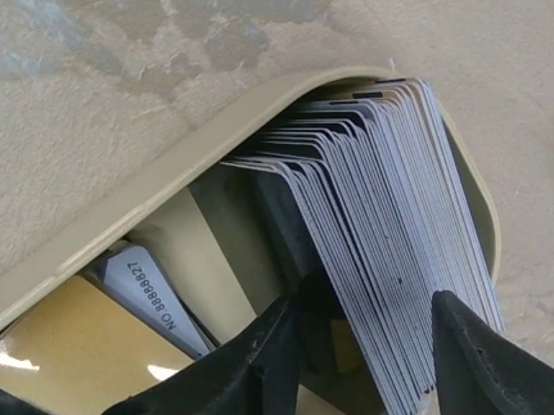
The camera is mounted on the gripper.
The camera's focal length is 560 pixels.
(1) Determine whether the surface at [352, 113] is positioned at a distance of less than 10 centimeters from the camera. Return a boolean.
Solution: false
